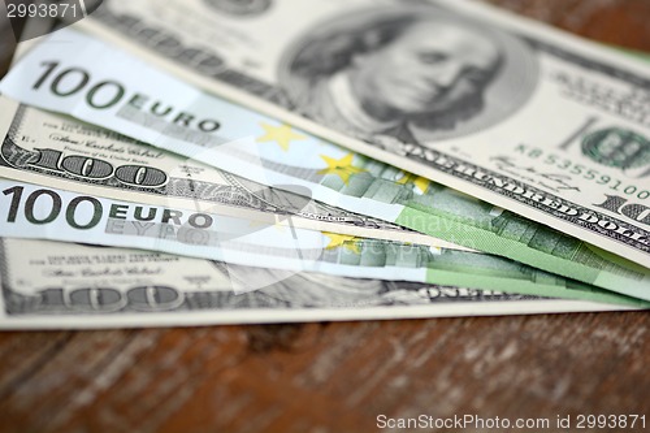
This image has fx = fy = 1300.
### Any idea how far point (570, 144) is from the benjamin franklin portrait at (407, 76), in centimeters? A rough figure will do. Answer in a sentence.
In the real scene, point (570, 144) and the benjamin franklin portrait at (407, 76) are separated by 3 centimeters, point to point.

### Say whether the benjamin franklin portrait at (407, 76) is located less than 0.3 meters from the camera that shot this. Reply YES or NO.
YES

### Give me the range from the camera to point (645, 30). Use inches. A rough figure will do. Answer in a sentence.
In this image, the depth of point (645, 30) is roughly 10 inches.

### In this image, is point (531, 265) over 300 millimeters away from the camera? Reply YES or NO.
NO

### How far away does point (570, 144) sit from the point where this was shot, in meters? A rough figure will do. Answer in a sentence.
The depth of point (570, 144) is 0.21 meters.

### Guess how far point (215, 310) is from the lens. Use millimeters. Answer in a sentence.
Measured from the camera, point (215, 310) is 185 millimeters away.

